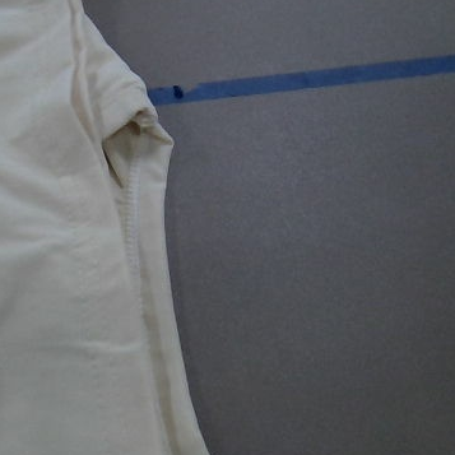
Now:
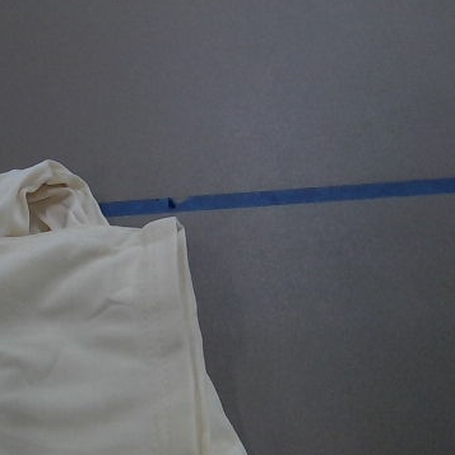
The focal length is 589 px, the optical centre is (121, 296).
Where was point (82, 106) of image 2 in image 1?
out of view
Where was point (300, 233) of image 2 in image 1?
[341, 119]
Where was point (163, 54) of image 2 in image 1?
out of view
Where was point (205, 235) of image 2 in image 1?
[223, 125]
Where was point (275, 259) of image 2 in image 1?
[312, 149]
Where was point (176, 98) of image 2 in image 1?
out of view
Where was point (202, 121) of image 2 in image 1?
out of view
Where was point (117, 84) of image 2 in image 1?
out of view
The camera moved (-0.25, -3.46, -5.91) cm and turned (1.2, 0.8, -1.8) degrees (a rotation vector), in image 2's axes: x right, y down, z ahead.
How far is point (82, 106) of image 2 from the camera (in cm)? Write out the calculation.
Match in image 1: out of view, so can't triangulate
Depth ≈ 36.8 cm
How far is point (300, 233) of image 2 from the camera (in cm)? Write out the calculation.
Match in image 1: (341, 119)
Lens distortion: small
With the camera's turn undone = (341, 119) rotated by (-1.2, -0.8, 1.8) degrees = (336, 140)
Parallax in y = 140 - 233 = -93 px
Pixels from centre = 140 - 296 = -156 px
Depth = (focal length × move down - pixels from centre × move ahead) / parallax = (589 × (-3.46) - (-156) × (-5.91)) / (-93) = (-2037.94 - 921.96) / (-93) = -2959.9 / (-93) = 31.8 cm
